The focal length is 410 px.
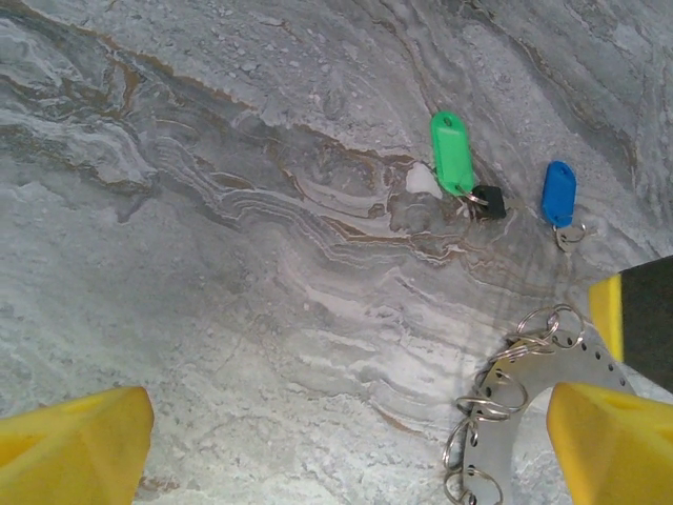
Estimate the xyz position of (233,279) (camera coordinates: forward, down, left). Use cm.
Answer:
(15.3, 1.0, 4.0)

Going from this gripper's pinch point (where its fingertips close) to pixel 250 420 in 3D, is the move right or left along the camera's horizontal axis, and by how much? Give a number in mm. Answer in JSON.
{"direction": "left", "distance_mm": 33}

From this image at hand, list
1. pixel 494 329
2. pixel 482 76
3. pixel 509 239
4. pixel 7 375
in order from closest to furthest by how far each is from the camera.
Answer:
pixel 7 375 → pixel 494 329 → pixel 509 239 → pixel 482 76

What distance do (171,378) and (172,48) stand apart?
0.129 m

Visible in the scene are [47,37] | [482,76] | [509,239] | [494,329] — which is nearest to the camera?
[47,37]

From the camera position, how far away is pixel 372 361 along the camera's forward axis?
6.67 inches

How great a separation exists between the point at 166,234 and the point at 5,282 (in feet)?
0.159

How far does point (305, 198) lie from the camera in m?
0.175

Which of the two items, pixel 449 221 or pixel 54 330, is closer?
pixel 54 330

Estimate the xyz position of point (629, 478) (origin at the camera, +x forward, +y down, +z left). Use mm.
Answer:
(69, 38, -48)

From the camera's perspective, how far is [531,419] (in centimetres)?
19.7

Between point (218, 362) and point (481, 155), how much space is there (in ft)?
0.574

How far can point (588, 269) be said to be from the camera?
0.245 metres

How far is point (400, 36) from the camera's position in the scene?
226 mm

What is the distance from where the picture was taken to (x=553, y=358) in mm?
214

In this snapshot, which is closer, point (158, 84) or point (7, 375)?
point (7, 375)

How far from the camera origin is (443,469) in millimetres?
171

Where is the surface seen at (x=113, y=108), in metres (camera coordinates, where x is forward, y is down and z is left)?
(0.150, -0.053, 0.084)

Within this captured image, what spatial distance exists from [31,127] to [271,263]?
0.305ft

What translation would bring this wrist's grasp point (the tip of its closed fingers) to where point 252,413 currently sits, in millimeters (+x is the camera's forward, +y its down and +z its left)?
(51, 21, 32)

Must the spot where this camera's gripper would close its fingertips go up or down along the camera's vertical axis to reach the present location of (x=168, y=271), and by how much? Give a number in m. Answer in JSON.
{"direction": "up", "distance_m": 0.028}

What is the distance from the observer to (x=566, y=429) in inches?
3.42

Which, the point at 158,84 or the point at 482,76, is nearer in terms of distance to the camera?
the point at 158,84

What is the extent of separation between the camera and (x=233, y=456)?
13.8 centimetres

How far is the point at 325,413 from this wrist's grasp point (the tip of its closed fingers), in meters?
0.068

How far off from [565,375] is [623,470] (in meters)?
0.162

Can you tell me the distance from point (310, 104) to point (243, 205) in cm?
6.1
